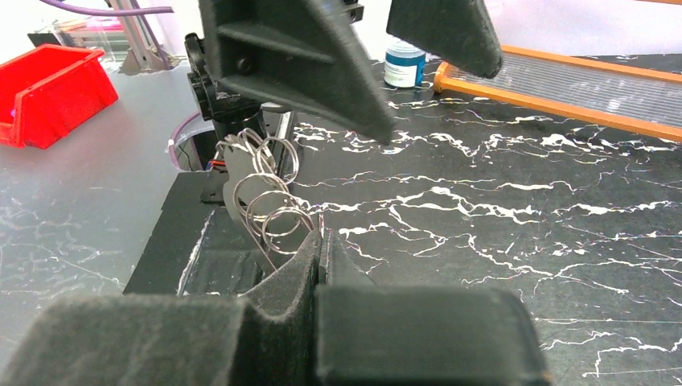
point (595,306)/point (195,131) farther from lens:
Point (195,131).
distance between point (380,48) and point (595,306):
21.1 inches.
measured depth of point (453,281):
12.5 inches.
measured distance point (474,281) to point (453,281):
0.7 inches.
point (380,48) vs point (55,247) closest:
Point (55,247).
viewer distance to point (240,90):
5.8 inches.
